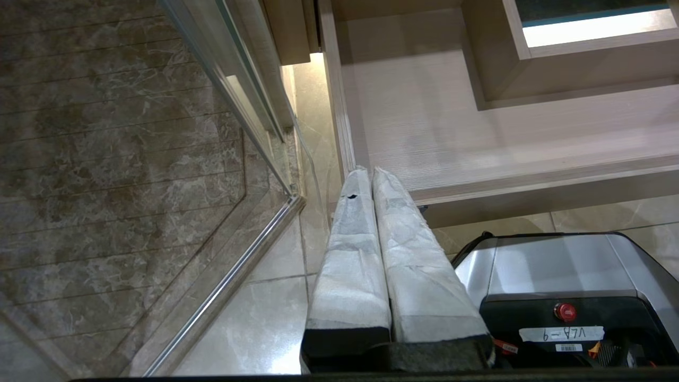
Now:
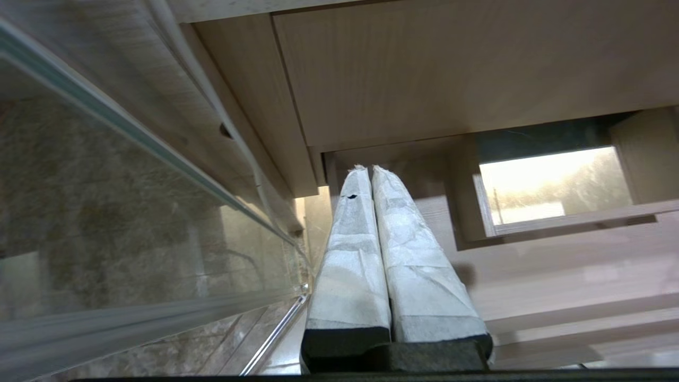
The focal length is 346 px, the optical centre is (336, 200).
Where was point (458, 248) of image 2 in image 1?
[479, 107]
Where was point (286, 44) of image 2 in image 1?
out of view
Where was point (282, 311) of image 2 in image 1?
[268, 215]
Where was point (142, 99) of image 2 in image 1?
out of view
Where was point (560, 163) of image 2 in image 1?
[598, 22]
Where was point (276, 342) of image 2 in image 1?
[261, 250]
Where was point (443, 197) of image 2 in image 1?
[458, 50]
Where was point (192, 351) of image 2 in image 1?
[163, 262]
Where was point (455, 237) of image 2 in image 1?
[474, 95]
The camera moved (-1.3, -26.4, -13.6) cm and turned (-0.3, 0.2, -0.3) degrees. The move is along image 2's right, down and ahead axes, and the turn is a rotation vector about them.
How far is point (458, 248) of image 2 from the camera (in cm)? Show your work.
Same point in image 1: (479, 107)
Lens distortion: small
With the camera's turn undone = (479, 107) rotated by (0.3, -0.2, 0.3) degrees = (478, 106)
Disparity in y = 106 - 248 = -142 px
Pixels from centre = 106 - 200 = -94 px
Depth = (focal length * move down - pixels from centre * move ahead) / disparity = (346 * (-26.4) - (-94) * (-13.6)) / (-142) = (-9134.4 - 1278.4) / (-142) = -10412.8 / (-142) = 73.3 cm
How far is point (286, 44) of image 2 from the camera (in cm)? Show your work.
Same point in image 1: out of view, so can't triangulate
Depth by eye ~ 29.5 cm
